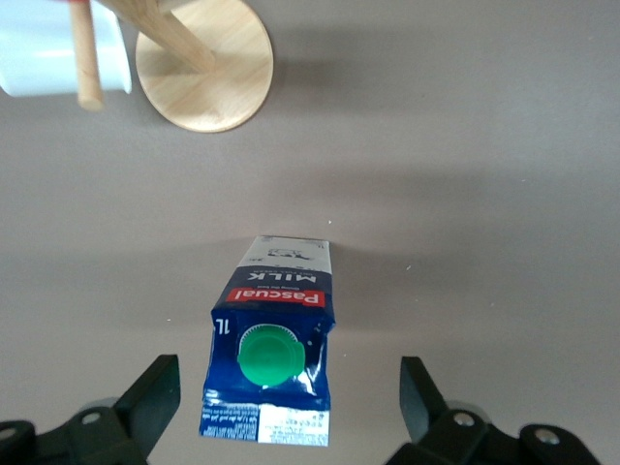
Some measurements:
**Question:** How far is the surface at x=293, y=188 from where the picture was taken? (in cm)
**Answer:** 37.9 centimetres

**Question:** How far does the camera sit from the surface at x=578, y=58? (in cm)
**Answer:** 35.2 centimetres

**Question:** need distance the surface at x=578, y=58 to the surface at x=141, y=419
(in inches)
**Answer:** 17.6 inches

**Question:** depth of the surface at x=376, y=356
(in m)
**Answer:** 0.422 metres

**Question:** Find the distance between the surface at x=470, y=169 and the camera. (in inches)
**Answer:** 14.8 inches

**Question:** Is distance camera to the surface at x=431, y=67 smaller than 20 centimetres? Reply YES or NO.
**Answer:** NO

